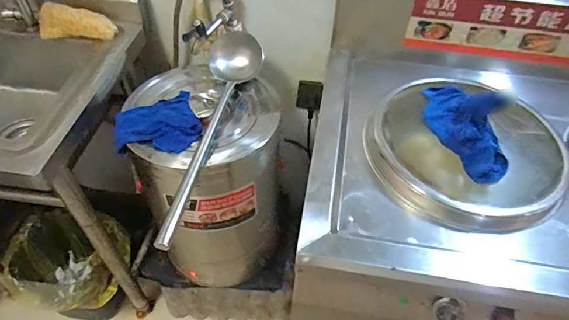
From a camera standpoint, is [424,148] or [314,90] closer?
[424,148]

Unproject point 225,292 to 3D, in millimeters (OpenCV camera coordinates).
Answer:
(-161, 360, 1089)

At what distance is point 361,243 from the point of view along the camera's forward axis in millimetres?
578

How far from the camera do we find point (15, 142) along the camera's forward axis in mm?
702

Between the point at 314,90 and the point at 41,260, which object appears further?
the point at 41,260

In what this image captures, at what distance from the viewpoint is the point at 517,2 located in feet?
2.477

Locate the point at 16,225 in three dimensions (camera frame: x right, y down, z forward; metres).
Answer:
(-0.823, 0.200, 1.228)

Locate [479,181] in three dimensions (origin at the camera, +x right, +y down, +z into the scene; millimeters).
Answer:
(297, 32, 610)

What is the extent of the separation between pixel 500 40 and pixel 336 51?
328 mm

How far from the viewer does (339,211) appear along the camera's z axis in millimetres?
615

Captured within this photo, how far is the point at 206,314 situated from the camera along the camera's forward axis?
1.203m

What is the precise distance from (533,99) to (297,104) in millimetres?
548

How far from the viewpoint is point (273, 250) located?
1.025m

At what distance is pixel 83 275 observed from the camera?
105.0cm

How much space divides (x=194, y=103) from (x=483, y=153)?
1.818 ft

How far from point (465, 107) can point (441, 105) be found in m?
0.038

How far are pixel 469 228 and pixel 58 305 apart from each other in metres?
0.961

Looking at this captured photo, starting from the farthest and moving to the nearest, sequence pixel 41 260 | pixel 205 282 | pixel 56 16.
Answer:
pixel 41 260, pixel 205 282, pixel 56 16

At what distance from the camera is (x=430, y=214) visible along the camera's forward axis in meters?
0.647

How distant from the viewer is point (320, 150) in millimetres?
677

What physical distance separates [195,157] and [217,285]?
487 mm

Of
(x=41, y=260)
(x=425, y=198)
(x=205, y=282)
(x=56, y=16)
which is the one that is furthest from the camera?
(x=41, y=260)
